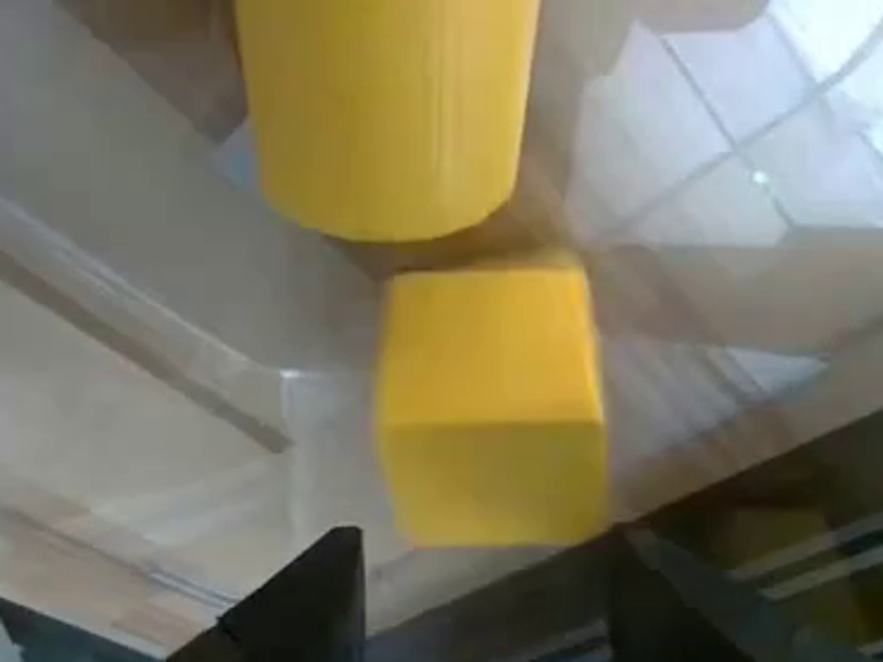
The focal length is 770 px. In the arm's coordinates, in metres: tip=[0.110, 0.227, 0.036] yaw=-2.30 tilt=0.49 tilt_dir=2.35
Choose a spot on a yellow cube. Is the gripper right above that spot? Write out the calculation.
Yellow cube: pixel (492, 406)
Going straight down, the gripper lands at: (477, 532)
Offset right in the image: about 0.001 m
Offset up in the image: about 0.020 m
Image right, in the arm's axes = (cos(yaw), sin(yaw)) = (cos(-2.30), sin(-2.30)) = (-0.666, -0.746)
Image up, in the arm's axes = (-sin(yaw), cos(yaw)) = (0.746, -0.666)
Move = offset right * image right + offset up * image up = 0.001 * (-0.666, -0.746) + 0.020 * (0.746, -0.666) = (0.014, -0.014) m
Target = tip + move = (0.110, 0.227) + (0.014, -0.014) = (0.124, 0.213) m
Distance to move = sqrt(0.014^2 + (-0.014)^2) = 0.01980 m
Lined up (within 0.02 m)? 0.01980 < 0.02, so yes
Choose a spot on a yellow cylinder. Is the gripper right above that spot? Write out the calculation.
Yellow cylinder: pixel (383, 107)
Going straight down, the gripper lands at: (477, 532)
Offset right in the image: about -0.013 m
Offset up in the image: about 0.057 m
Image right, in the arm's axes = (cos(yaw), sin(yaw)) = (cos(-2.30), sin(-2.30)) = (-0.666, -0.746)
Image up, in the arm's axes = (-sin(yaw), cos(yaw)) = (0.746, -0.666)
Move = offset right * image right + offset up * image up = -0.013 * (-0.666, -0.746) + 0.057 * (0.746, -0.666) = (0.051, -0.028) m
Target = tip + move = (0.110, 0.227) + (0.051, -0.028) = (0.161, 0.199) m
Distance to move = sqrt(0.051^2 + (-0.028)^2) = 0.058 m
Lined up (within 0.02 m)? 0.058 >= 0.02, so no
